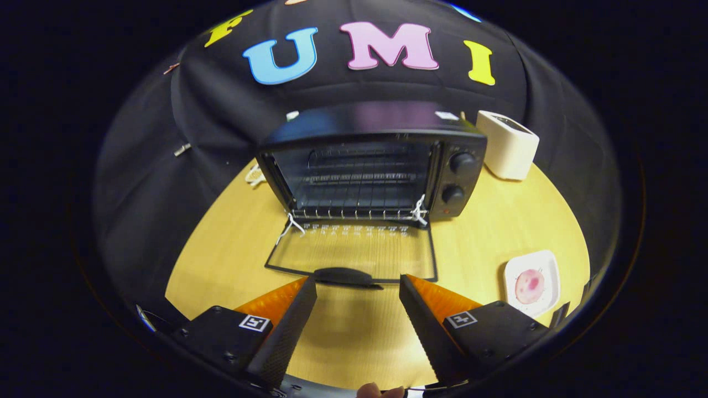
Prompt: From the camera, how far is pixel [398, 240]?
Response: 31.9 cm.

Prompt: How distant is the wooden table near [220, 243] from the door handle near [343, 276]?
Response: 37.5 cm.

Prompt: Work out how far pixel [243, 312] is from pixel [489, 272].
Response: 34.5 cm.

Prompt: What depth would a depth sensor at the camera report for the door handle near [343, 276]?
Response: 27.8 cm.

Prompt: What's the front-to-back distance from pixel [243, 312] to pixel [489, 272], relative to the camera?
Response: 16.2 cm.

